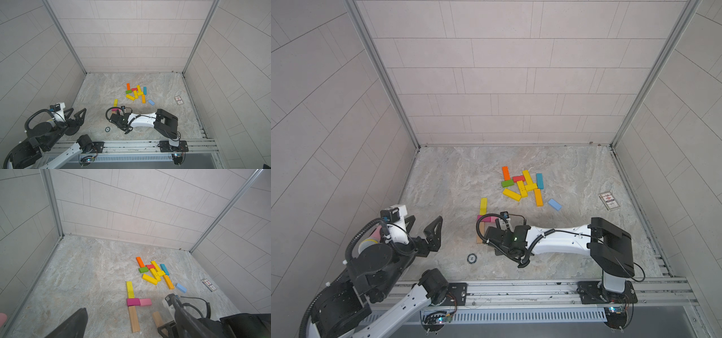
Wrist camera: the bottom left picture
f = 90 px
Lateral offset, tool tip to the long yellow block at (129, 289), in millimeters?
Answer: left 9 mm
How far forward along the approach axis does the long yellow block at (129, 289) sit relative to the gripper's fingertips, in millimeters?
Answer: approximately 283 mm
